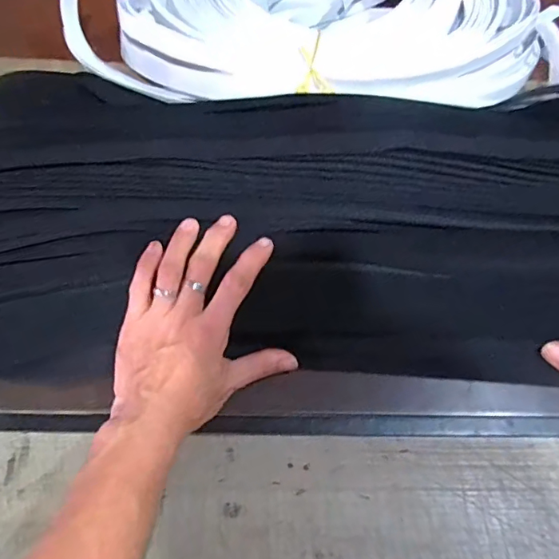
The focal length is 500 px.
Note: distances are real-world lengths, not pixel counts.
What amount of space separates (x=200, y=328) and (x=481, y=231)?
0.850ft

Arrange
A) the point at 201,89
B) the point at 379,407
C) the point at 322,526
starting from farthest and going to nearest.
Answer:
the point at 201,89
the point at 379,407
the point at 322,526

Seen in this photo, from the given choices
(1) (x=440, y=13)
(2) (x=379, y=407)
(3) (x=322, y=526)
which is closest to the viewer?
(3) (x=322, y=526)

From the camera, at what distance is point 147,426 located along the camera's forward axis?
0.35 m

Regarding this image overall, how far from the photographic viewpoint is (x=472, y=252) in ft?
1.46

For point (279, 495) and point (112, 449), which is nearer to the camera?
point (112, 449)

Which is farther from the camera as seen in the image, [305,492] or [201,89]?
[201,89]

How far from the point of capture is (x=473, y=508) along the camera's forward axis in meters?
0.39

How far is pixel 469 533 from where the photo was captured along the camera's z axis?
1.244 ft

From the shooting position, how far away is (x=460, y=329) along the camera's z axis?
1.444ft

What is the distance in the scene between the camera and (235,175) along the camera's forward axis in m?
0.43

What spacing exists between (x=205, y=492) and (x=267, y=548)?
2.34 inches

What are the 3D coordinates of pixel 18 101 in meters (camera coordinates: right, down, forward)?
(-0.262, -0.179, 0.497)

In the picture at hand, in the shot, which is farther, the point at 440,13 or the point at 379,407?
the point at 440,13

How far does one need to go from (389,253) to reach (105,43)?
1.683ft

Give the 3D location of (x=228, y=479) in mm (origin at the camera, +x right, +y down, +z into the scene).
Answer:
(-39, 151, 386)

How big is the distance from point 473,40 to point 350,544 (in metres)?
0.57

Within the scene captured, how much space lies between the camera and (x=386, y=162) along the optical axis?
1.471 feet

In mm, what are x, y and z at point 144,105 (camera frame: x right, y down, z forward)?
(-129, -167, 475)

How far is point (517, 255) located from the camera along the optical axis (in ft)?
1.45

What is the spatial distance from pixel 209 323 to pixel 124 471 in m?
0.11

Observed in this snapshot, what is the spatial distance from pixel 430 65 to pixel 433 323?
1.285 feet

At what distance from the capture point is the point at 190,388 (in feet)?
1.19
